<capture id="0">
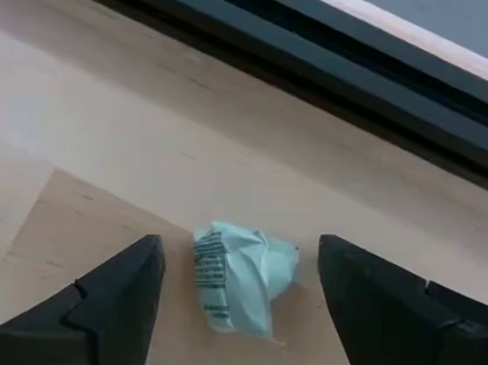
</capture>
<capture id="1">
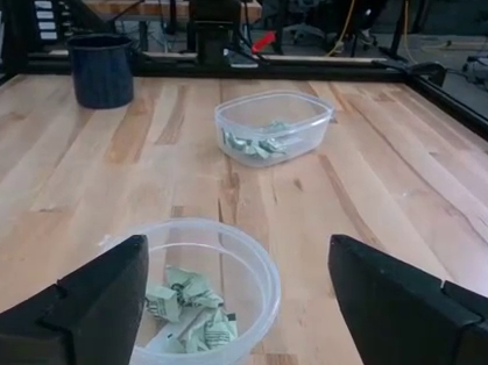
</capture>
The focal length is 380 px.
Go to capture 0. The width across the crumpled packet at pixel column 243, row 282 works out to 2.1 cm.
